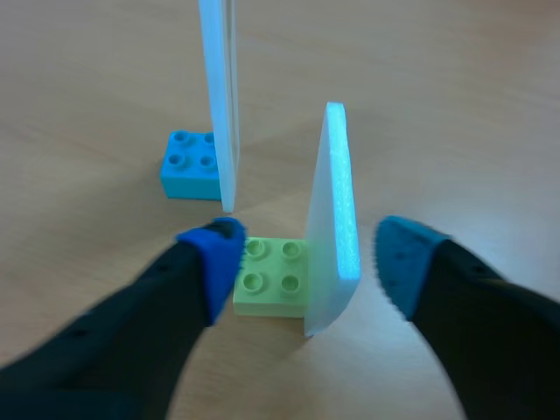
How far from the camera would you say the spot at 434,196 is? Round it. Don't use digits.
eight inches

Which object has the greater depth, the upright white card at 337,219 or the blue brick at 188,164?
the blue brick

How far does the spot at 201,311 lie from the point of view of this shot? Round it. Don't use digits.
four inches

For this image, determine the depth of the spot at 459,369. Round it. Don't use digits.
four inches

How much more distant than the spot at 454,146 is the spot at 499,73? Round it. Don't use digits.
two inches

How much distance lies between the spot at 259,202 and the spot at 499,73, point to point? Round it. Don't use digits.
ten inches

